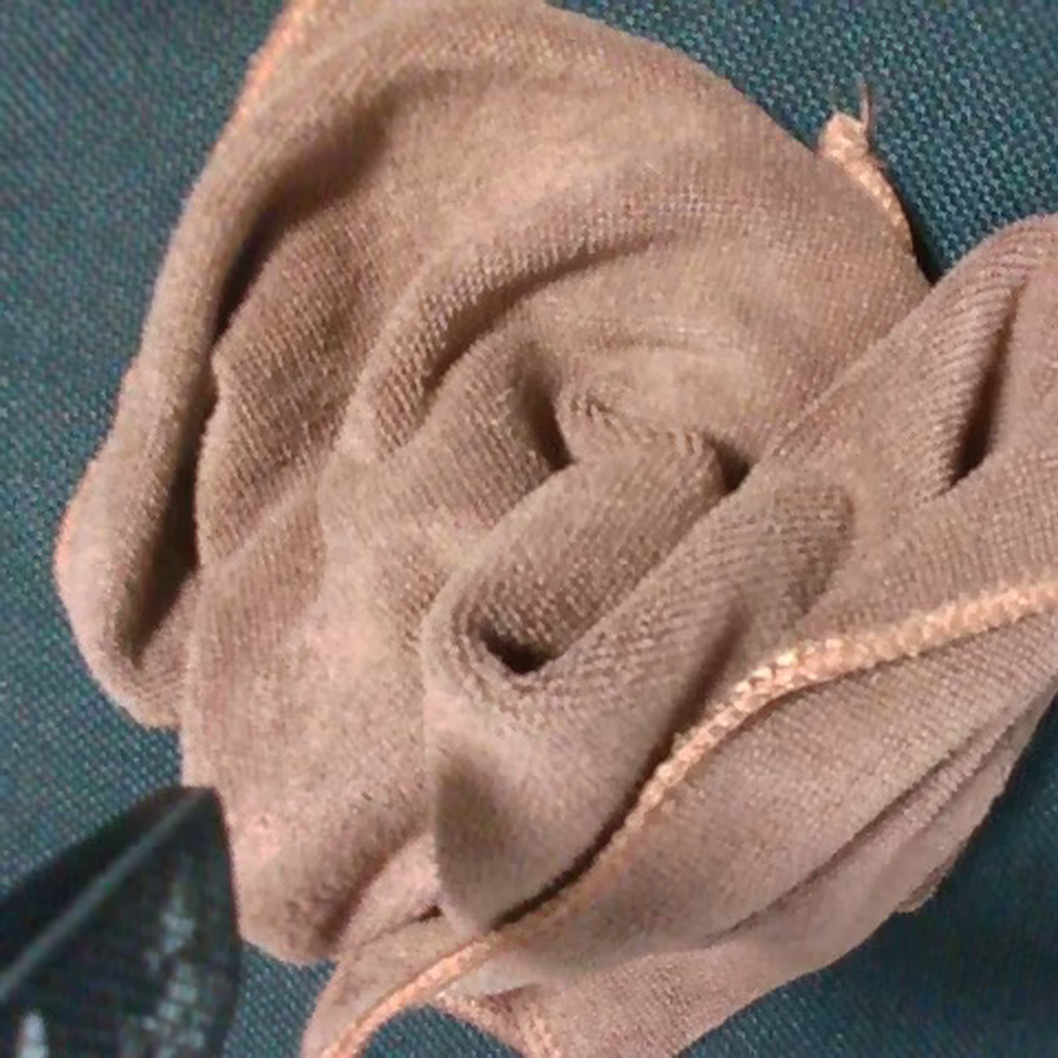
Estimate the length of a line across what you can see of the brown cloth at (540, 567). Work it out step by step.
Real span ≈ 14.1 cm
Edge pixels: (114, 427), (1033, 729)
Span in the image = √((1033 - 114)² + (729 - 427)²) = 967 px
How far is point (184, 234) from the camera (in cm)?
18.8
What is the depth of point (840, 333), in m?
0.185
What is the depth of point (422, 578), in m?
0.168
